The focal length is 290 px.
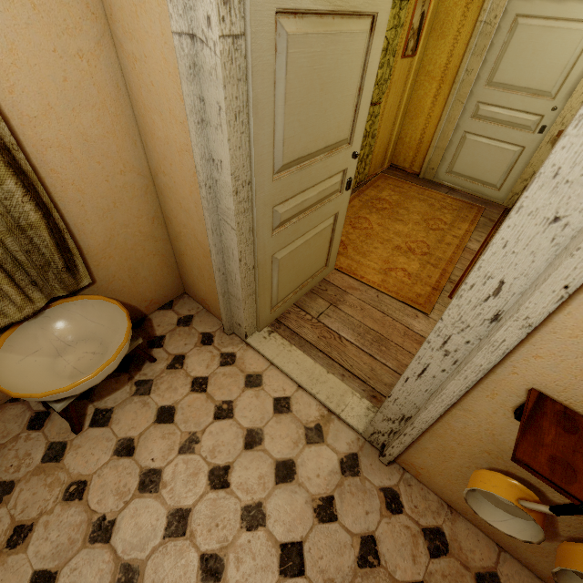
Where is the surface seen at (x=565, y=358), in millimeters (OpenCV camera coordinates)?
(809, 198, 861)

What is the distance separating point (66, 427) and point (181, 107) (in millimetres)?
2028

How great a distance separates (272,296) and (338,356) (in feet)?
2.36

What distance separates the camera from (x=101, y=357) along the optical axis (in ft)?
5.99

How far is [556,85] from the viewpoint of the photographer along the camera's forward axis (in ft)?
11.3

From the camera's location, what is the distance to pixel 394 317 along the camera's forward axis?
268 centimetres

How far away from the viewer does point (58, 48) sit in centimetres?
133

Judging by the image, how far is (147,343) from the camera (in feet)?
7.64

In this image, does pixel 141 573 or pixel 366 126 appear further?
pixel 366 126

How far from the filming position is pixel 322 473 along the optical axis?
5.81 ft

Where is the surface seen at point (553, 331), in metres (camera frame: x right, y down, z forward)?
(0.76, 0.11, 0.84)

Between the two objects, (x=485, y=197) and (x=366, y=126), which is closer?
(x=366, y=126)

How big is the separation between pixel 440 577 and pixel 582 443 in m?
1.19

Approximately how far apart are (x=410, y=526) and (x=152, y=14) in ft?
9.09

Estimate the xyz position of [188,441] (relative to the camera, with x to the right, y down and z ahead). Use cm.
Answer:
(-66, 95, 185)

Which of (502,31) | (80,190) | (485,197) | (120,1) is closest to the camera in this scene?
(120,1)

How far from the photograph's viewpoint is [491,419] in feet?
3.81

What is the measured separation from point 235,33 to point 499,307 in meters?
1.33

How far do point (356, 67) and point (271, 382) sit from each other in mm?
2089

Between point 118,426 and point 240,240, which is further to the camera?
point 118,426

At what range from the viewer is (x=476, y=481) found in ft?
3.61

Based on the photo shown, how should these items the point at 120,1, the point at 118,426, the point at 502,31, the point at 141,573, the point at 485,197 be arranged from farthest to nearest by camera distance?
the point at 485,197 > the point at 502,31 > the point at 118,426 > the point at 141,573 > the point at 120,1

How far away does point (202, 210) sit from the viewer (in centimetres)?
176
